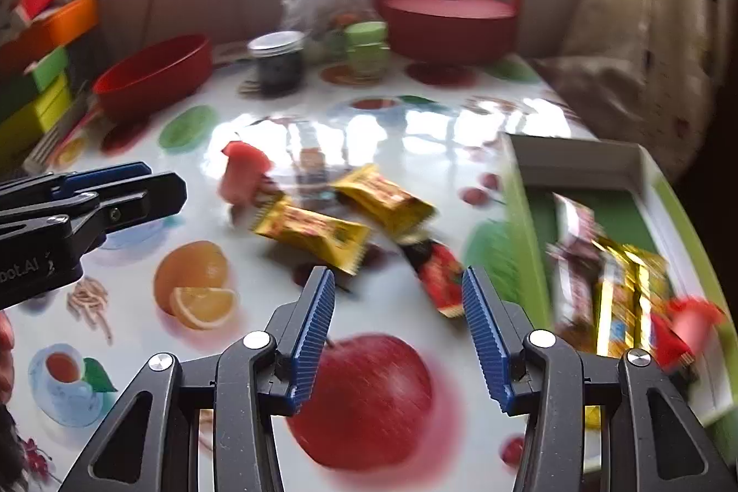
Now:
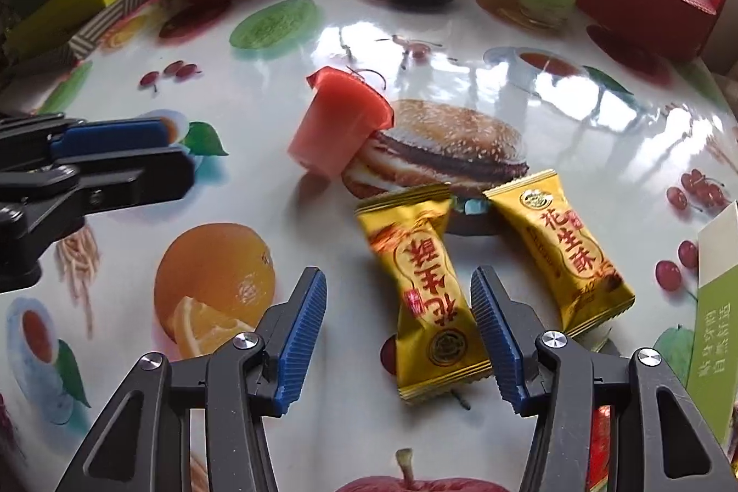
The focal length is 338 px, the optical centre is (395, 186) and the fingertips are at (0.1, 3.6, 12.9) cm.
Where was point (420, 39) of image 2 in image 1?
[285, 115]
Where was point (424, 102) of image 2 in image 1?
[292, 152]
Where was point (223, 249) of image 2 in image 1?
[192, 255]
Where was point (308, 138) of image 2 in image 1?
[228, 183]
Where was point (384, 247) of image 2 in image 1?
[274, 229]
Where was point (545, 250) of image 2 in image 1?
[367, 198]
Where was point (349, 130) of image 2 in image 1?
[250, 175]
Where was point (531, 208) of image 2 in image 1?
[357, 182]
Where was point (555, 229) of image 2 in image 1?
[371, 187]
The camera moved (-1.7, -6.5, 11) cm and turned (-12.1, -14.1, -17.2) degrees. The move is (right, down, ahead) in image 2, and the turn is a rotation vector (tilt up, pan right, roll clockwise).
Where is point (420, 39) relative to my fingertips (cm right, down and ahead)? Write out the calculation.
Same point in image 1: (285, 115)
Lens distortion: too large to triangulate
Depth by eye ~ 23.6 cm
Right of the camera ~ 1.9 cm
Down from the camera ~ -11.0 cm
Offset = (right, down, depth) - fingertips = (1.9, -11.0, 23.6) - (0.1, 3.6, 12.9) = (1.8, -14.6, 10.7) cm
Between the fingers? no
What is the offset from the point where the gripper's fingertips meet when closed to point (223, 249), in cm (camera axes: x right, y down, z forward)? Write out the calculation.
Same point in image 1: (192, 255)
Lens distortion: noticeable, but triangulation still works here
Without the rotation = (192, 255) rotated by (12.1, 14.1, 17.2) degrees = (292, 136)
Parallax in y = 136 - 249 = -113 px
Pixels from centre = 136 - 186 = -50 px
Depth = (focal length * move down - pixels from centre * move ahead) / parallax = (338 * (-6.5) - (-50) * 11) / (-113) = (-2197 - (-550)) / (-113) = -1647 / (-113) = 14.6 cm
Right of the camera ~ -8.3 cm
Down from the camera ~ 3.0 cm
Offset = (right, down, depth) - fingertips = (-8.3, 3.0, 14.6) - (0.1, 3.6, 12.9) = (-8.4, -0.6, 1.7) cm
Between the fingers? no
